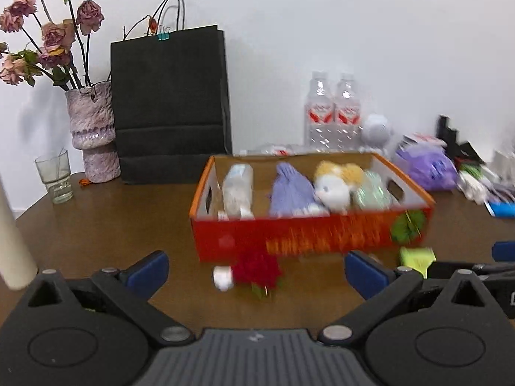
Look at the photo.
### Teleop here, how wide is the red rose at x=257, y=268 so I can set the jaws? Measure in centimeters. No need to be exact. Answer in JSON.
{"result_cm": 5}

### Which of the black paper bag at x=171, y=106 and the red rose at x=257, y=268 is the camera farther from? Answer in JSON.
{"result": "black paper bag"}

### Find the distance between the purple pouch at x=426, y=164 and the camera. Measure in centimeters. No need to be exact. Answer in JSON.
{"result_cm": 51}

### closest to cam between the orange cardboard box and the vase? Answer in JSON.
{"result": "orange cardboard box"}

